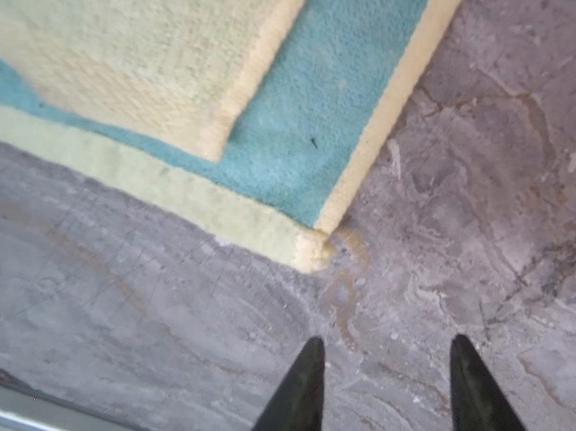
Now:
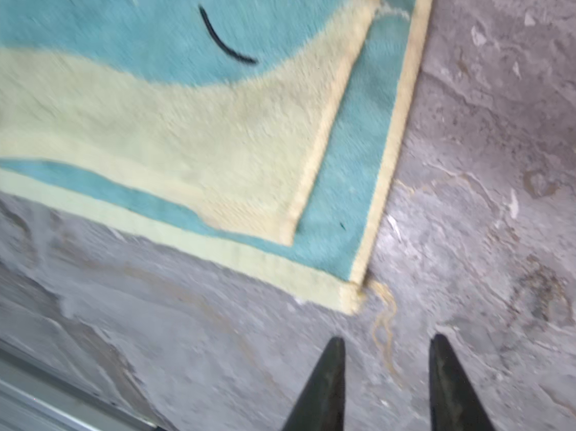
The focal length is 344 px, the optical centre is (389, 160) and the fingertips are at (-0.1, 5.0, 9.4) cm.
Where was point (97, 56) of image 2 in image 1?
out of view
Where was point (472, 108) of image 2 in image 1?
out of view
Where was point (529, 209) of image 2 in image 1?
out of view
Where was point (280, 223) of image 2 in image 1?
[201, 121]
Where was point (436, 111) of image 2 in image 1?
out of view
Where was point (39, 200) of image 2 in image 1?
out of view
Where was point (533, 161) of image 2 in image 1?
out of view
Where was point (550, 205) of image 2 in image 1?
out of view
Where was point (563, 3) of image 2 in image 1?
out of view
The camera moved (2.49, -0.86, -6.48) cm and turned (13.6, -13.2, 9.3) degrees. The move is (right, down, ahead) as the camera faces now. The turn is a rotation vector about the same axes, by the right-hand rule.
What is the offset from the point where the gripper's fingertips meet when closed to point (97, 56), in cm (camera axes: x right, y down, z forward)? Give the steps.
Same point in image 1: out of view, so can't triangulate
Depth by eye ≈ 16.3 cm
Right of the camera ≈ -13.8 cm
Down from the camera ≈ -4.6 cm
From the fingertips = (right, down, depth) − fingertips = (-13.8, -4.6, 16.3) − (-0.1, 5.0, 9.4) = (-13.7, -9.6, 6.9) cm
Between the fingers? no
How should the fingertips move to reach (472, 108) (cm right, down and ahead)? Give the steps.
Same point in image 1: out of view, so can't triangulate
Depth by eye ≈ 14.3 cm
Right of the camera ≈ 3.5 cm
Down from the camera ≈ -2.0 cm
From the fingertips = (right, down, depth) − fingertips = (3.5, -2.0, 14.3) − (-0.1, 5.0, 9.4) = (3.6, -7.0, 4.9) cm
Between the fingers? no
